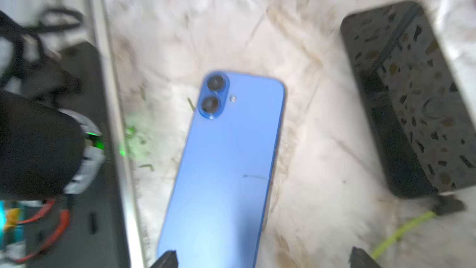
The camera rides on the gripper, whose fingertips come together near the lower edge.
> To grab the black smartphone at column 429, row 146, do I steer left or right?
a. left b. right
b
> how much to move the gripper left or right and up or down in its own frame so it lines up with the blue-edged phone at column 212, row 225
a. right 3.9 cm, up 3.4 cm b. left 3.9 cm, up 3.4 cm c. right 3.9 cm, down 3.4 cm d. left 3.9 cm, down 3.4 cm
d
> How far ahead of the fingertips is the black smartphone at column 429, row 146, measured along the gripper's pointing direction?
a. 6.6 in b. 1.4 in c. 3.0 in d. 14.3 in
c
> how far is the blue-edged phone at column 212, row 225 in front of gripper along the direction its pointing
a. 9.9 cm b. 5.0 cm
b
